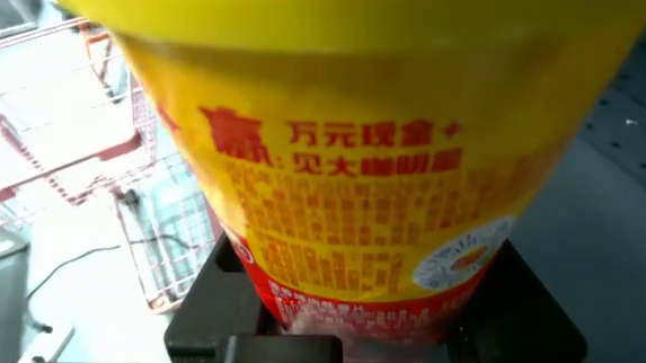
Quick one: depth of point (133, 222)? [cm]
Somewhere near 129.9 cm.

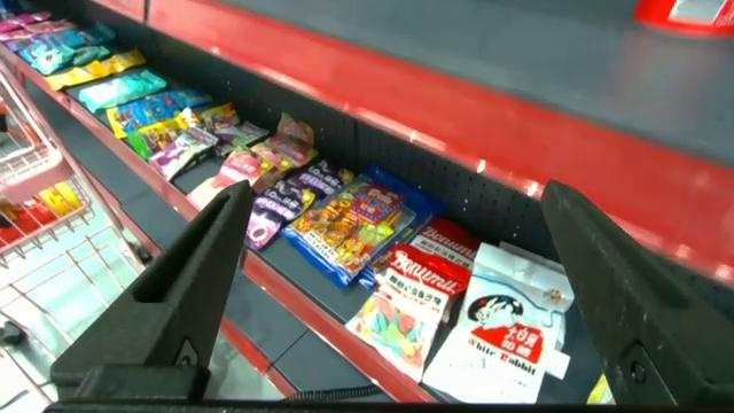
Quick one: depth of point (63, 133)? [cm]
Somewhere near 155.1 cm.

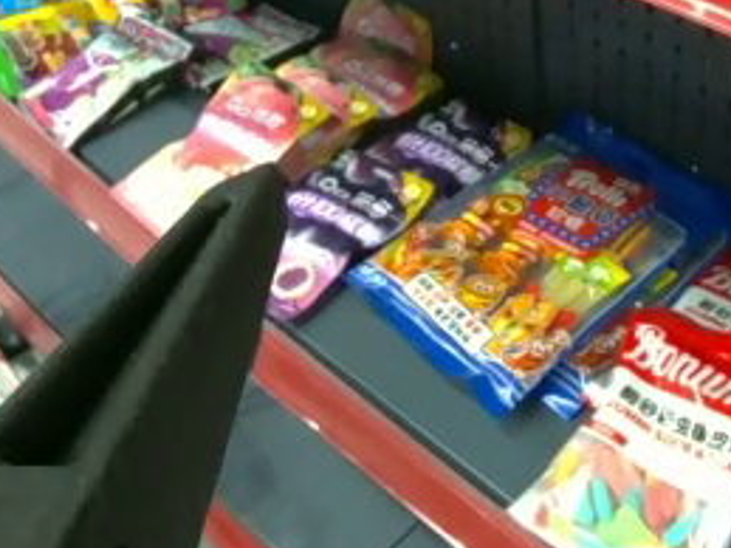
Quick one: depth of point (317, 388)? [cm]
Somewhere near 62.8 cm.

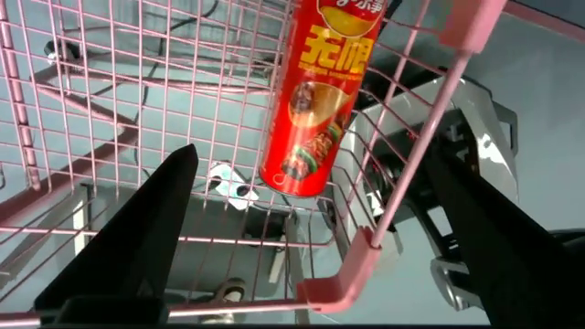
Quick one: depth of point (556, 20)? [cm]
Somewhere near 79.1 cm.

